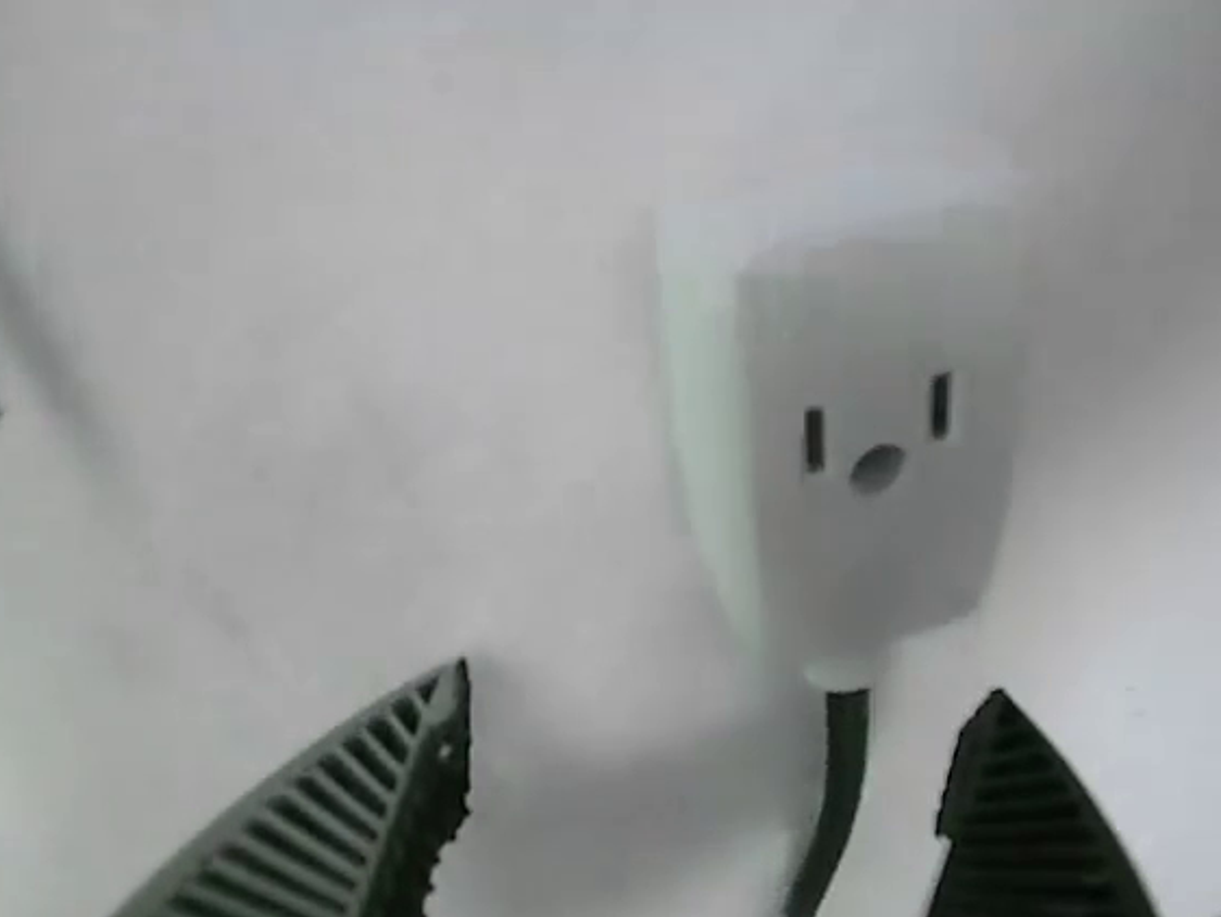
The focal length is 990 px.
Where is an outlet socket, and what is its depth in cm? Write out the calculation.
Position in the image: (874, 453)
Opposite edges: (675, 439), (1017, 406)
Apparent span = sqrt((1017 - 675)^2 + (439 - 406)^2) = 344 px
Real span: about 4.0 cm
Depth = focal length * real span / apparent span = 990 * 4.0 / 344 = 11.5 cm
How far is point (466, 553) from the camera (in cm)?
12.1
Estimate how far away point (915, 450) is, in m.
0.116
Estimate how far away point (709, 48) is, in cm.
9.5
